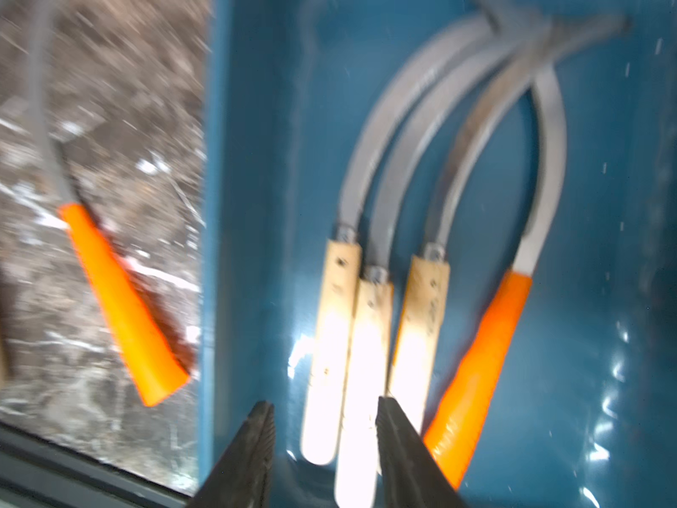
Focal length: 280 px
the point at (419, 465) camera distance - 3 inches.
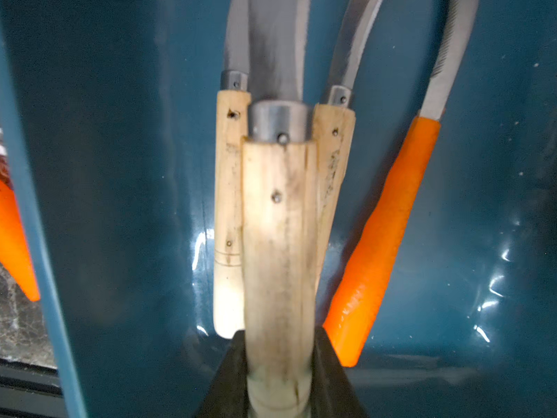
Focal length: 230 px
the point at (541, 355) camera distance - 5 inches.
